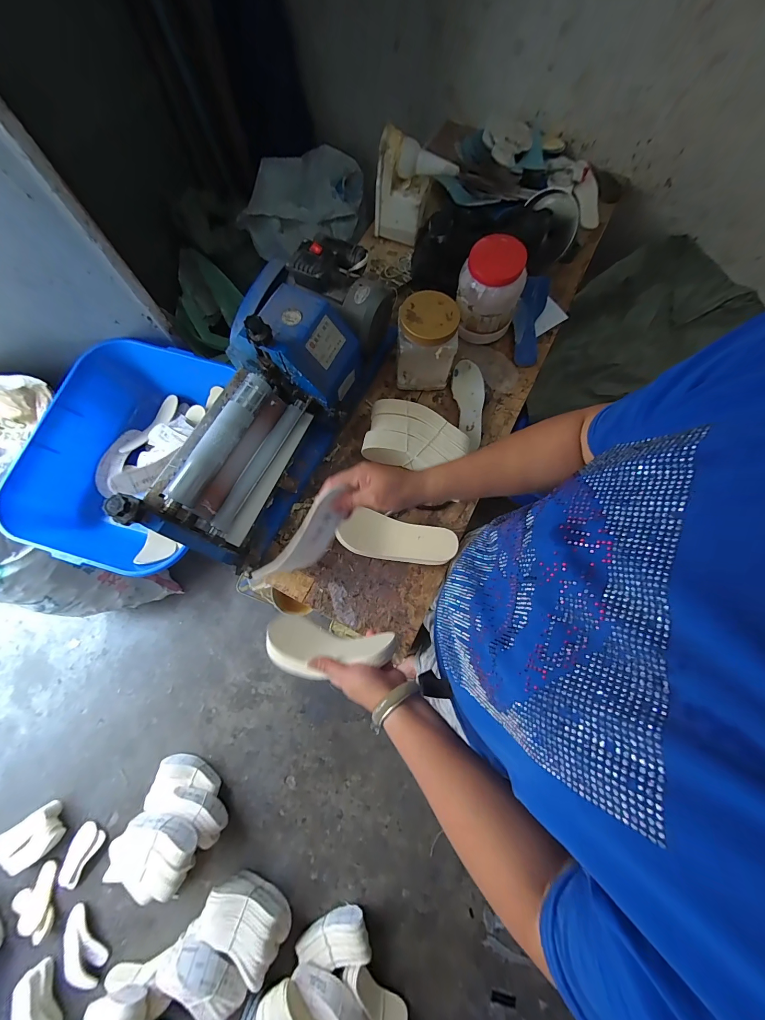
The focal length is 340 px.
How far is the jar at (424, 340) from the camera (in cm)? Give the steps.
Edges: (429, 290), (427, 391)
Physical span ≈ 21.8 cm
Apparent span = √((429 - 427)² + (391 - 290)²) = 101 px
Depth = focal length × physical span / apparent span = 340 × 21.8 / 101 = 73.4 cm
